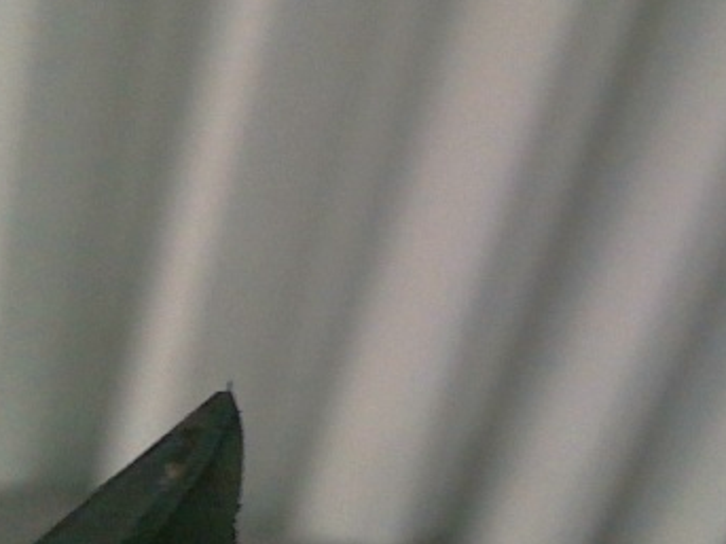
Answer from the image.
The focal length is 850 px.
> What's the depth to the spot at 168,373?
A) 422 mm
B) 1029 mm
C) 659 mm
C) 659 mm
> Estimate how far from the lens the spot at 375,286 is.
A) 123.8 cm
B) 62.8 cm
B) 62.8 cm
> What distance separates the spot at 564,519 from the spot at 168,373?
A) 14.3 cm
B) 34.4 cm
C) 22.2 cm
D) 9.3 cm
B) 34.4 cm
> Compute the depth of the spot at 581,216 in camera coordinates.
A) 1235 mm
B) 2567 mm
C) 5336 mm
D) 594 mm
D) 594 mm
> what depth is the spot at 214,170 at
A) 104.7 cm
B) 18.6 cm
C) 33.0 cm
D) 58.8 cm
D) 58.8 cm
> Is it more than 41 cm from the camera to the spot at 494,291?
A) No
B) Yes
B) Yes
